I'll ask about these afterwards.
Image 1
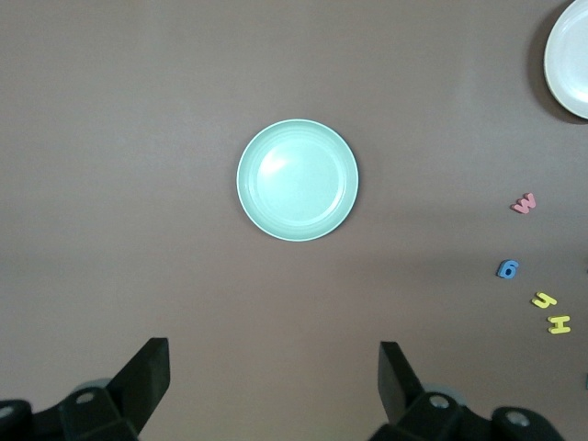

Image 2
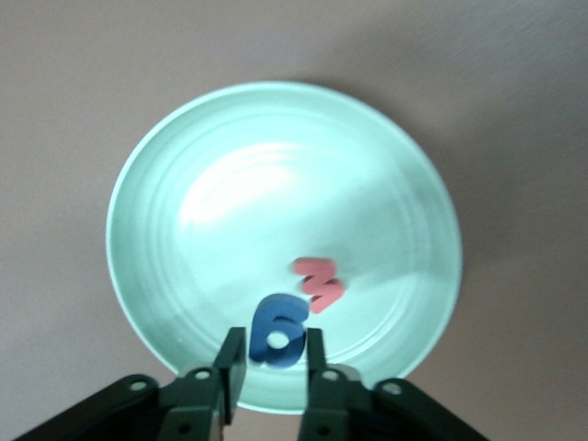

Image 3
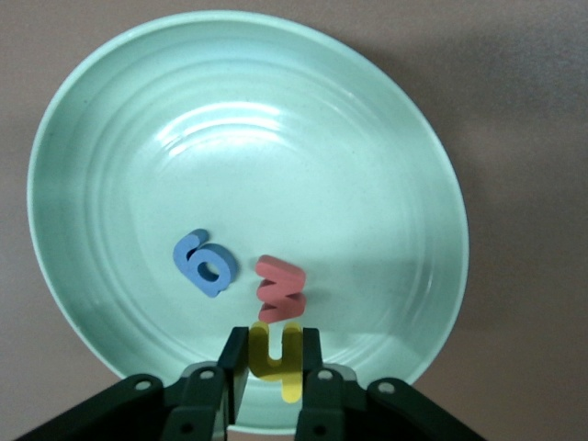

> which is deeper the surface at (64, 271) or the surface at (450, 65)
The surface at (64, 271).
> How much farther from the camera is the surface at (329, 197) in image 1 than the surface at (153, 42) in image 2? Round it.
41 cm.
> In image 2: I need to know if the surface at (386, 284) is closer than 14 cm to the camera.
No.
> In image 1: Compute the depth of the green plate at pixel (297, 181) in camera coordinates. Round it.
60 cm.
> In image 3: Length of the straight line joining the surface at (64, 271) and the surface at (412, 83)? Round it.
19 cm.
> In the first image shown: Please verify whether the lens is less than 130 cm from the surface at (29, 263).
Yes.
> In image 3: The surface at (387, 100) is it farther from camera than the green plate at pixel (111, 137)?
No.
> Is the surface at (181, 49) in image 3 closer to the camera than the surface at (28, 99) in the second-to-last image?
Yes.
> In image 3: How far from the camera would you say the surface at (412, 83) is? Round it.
14 cm.
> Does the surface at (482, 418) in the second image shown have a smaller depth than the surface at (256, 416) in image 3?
No.
